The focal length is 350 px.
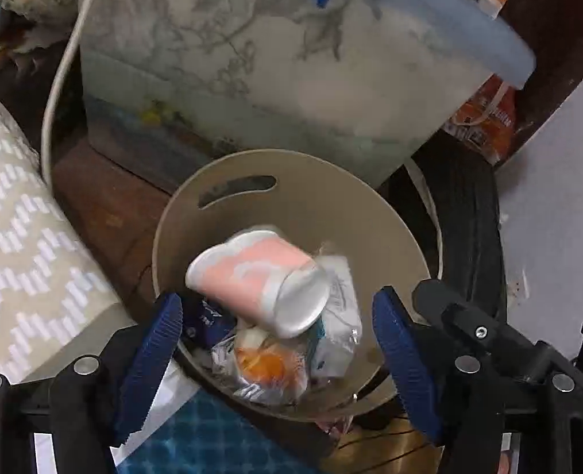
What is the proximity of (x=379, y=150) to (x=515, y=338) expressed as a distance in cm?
23.4

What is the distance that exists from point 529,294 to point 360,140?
66.3 cm

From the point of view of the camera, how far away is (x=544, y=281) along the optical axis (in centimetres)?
65.4

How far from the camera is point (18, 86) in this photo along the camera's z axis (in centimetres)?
29.6

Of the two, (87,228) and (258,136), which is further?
(87,228)

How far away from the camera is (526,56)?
0.649ft

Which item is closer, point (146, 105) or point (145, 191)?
point (146, 105)

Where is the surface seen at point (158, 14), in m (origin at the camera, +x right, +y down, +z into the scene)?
(-0.119, -0.198, 0.254)

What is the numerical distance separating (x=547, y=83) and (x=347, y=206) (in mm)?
919

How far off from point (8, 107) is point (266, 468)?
17.22 inches

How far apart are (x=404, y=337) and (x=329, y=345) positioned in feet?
0.579

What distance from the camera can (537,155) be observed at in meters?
0.824

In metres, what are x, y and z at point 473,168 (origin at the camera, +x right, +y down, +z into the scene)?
(0.472, -0.168, 0.813)

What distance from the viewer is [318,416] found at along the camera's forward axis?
19.1 centimetres

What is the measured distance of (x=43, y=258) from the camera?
0.165m

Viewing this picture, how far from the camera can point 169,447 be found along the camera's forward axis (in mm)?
138

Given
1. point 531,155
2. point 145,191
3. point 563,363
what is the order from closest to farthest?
1. point 563,363
2. point 145,191
3. point 531,155

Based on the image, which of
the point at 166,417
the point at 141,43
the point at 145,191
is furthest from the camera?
the point at 145,191

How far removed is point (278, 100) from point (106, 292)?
21.4 cm

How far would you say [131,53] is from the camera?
0.967ft

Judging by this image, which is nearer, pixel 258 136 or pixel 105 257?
pixel 258 136

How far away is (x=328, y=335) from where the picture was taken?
10.21 inches

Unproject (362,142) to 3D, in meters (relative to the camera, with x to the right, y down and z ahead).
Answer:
(0.066, -0.086, 0.313)
